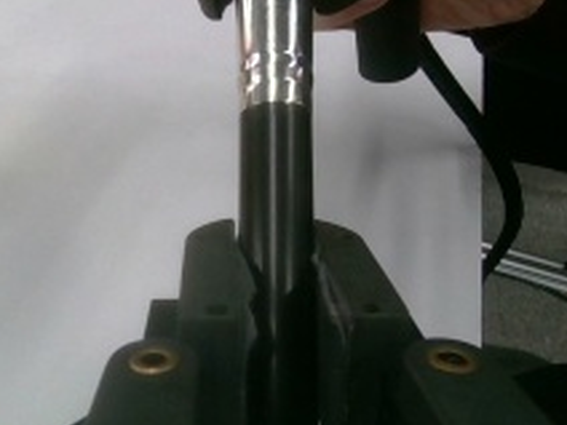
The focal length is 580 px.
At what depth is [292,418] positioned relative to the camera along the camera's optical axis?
8.6 cm

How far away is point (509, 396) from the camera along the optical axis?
0.07 metres

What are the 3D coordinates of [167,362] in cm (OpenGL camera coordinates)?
(-1.4, -1.8, -6.9)

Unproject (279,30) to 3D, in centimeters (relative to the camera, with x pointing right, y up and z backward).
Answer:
(-0.1, 3.2, -10.3)

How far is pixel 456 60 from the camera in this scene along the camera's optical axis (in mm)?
451

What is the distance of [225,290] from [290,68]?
43mm

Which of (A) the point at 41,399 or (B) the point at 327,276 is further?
(A) the point at 41,399

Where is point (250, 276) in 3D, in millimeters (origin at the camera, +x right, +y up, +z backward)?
(-5, -10, -87)

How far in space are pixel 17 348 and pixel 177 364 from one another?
6.11 inches

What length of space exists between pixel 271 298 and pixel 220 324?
19 mm

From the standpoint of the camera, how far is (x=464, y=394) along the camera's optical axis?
0.07m

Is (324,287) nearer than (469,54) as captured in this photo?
Yes

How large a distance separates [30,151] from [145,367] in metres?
0.24

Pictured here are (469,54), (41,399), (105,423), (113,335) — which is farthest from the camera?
(469,54)

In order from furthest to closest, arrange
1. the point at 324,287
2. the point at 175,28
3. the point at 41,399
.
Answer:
the point at 175,28, the point at 41,399, the point at 324,287

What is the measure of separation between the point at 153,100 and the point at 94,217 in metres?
0.11

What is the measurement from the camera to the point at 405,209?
302 millimetres

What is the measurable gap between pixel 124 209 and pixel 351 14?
12.8cm

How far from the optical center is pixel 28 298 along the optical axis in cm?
21.3

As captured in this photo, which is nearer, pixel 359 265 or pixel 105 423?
pixel 105 423

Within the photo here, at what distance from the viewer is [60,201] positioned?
25.7 centimetres

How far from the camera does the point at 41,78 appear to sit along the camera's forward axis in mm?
332

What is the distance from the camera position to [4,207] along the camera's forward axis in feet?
0.81
